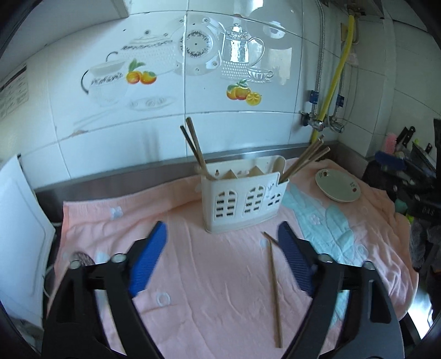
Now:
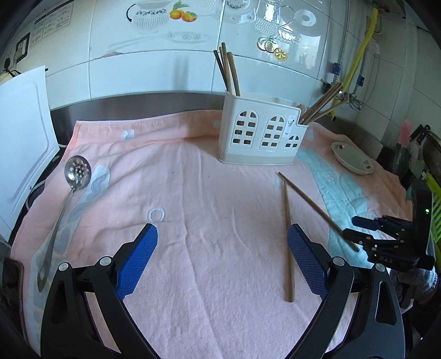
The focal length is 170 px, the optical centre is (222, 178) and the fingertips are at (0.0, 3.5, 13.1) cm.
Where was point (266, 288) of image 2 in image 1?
[260, 341]
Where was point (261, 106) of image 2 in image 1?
[239, 182]
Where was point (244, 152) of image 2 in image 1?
[228, 221]
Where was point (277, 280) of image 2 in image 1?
[268, 334]
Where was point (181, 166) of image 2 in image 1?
[173, 247]
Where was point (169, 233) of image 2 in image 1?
[178, 313]
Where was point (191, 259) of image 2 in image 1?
[199, 331]
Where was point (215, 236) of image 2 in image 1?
[215, 311]
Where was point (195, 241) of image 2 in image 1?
[199, 317]
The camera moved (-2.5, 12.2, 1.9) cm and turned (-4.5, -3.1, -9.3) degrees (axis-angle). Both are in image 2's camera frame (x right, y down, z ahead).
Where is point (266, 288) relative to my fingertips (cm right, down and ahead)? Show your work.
In image 1: (260, 341)
Lens distortion: too large to triangulate
Depth by eye: about 16.9 cm
Right of the camera: about 5.3 cm
Down from the camera: about 13.2 cm
Offset = (right, down, depth) - fingertips = (5.3, 13.2, 16.9) - (0.0, 3.5, 13.1) = (5.3, 9.7, 3.8) cm
Is that point where the fingertips would close? no
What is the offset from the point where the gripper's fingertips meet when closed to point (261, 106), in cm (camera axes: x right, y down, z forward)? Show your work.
In image 1: (239, 182)
Lens distortion: too large to triangulate
Depth by eye: about 28.2 cm
Right of the camera: about 7.1 cm
Down from the camera: about -13.1 cm
Offset = (right, down, depth) - fingertips = (7.1, -13.1, 28.2) - (0.0, 3.5, 13.1) = (7.1, -16.6, 15.1) cm
Is that point where the fingertips would close? no
